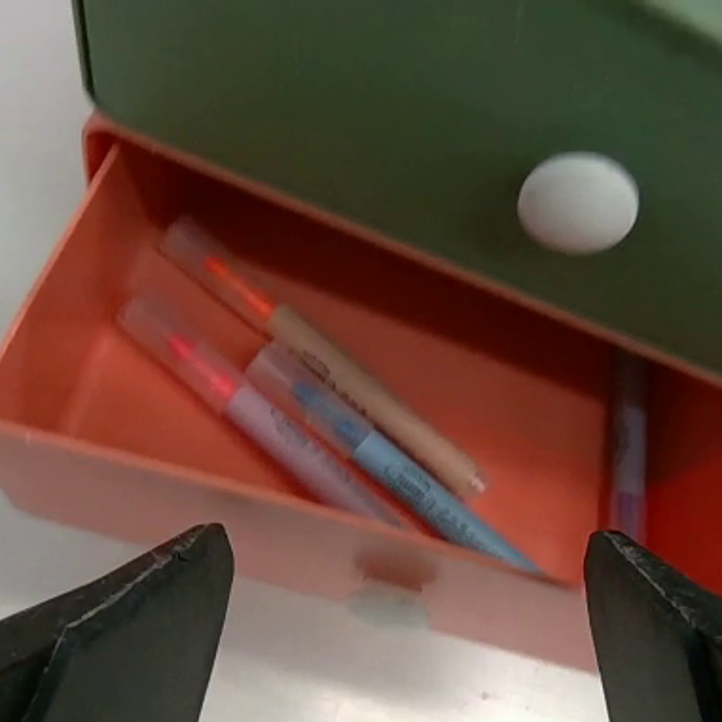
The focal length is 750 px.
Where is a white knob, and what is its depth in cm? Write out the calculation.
Pixel: (580, 201)
Edges: (518, 203), (637, 203)
Size in pixels = 637 - 518 = 119 px
True size ≈ 2.1 cm
Distance = focal length × true size / size in pixels = 750 × 2.1 / 119 = 13.2 cm
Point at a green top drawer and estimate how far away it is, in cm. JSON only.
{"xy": [637, 114], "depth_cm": 12.0}
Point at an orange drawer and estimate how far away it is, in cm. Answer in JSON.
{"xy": [702, 491], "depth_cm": 22.1}
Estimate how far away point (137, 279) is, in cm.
21.1
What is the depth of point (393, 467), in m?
0.218
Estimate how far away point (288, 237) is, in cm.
23.5
